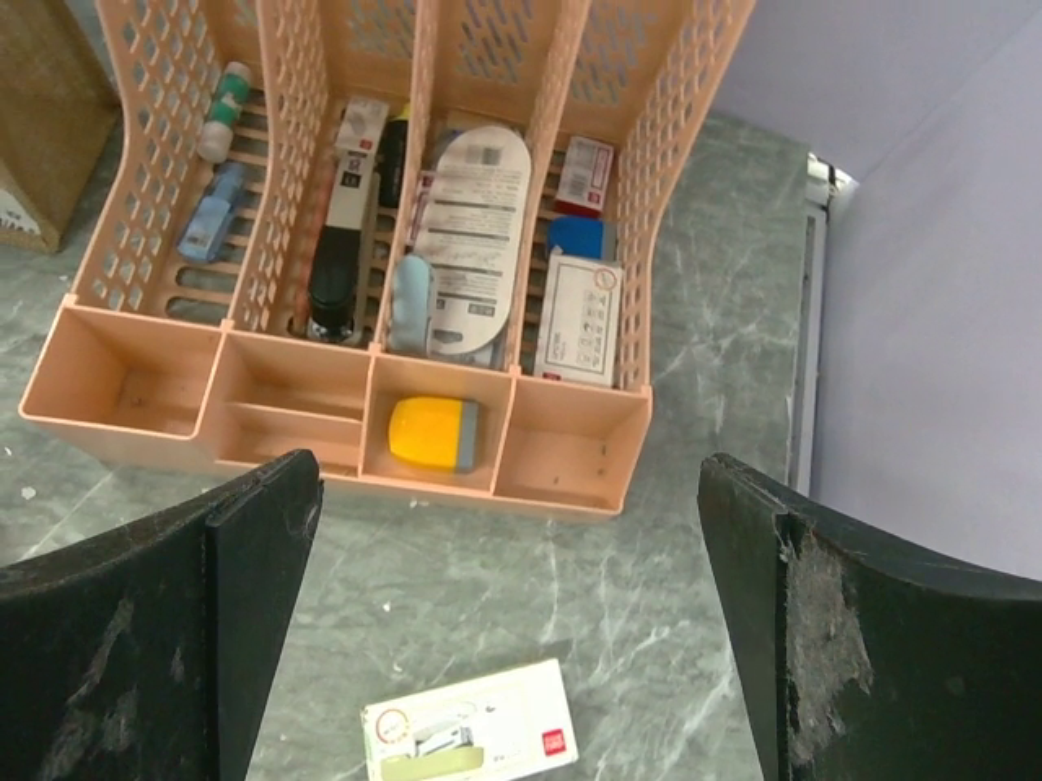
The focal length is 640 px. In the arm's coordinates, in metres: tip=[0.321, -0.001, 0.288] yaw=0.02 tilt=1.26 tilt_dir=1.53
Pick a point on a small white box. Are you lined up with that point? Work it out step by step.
Small white box: at (583, 288)
Going straight down, the gripper lands at: (445, 570)
Error right in the image ~ 0.084 m
Error up in the image ~ 0.190 m
Image right, in the arm's axes = (cos(yaw), sin(yaw)) = (cos(0.02), sin(0.02)) = (1.000, 0.020)
Image up, in the arm's axes = (-sin(yaw), cos(yaw)) = (-0.020, 1.000)
Move = error right * image right + error up * image up = 0.084 * (1.000, 0.020) + 0.190 * (-0.020, 1.000) = (0.080, 0.192) m
Target = tip + move = (0.321, -0.001) + (0.080, 0.192) = (0.401, 0.191) m
Length of the move = sqrt(0.080**2 + 0.192**2) = 0.208 m
Lined up (within 0.02 m)? 0.208 >= 0.02, so no
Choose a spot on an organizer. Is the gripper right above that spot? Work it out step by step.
Organizer: at (171, 366)
Going straight down, the gripper lands at: (445, 570)
Error right in the image ~ -0.179 m
Error up in the image ~ 0.116 m
Image right, in the arm's axes = (cos(yaw), sin(yaw)) = (cos(0.02), sin(0.02)) = (1.000, 0.020)
Image up, in the arm's axes = (-sin(yaw), cos(yaw)) = (-0.020, 1.000)
Move = error right * image right + error up * image up = -0.179 * (1.000, 0.020) + 0.116 * (-0.020, 1.000) = (-0.181, 0.112) m
Target = tip + move = (0.321, -0.001) + (-0.181, 0.112) = (0.140, 0.111) m
Length of the move = sqrt((-0.181)**2 + 0.112**2) = 0.213 m
Lined up (within 0.02 m)? 0.213 >= 0.02, so no
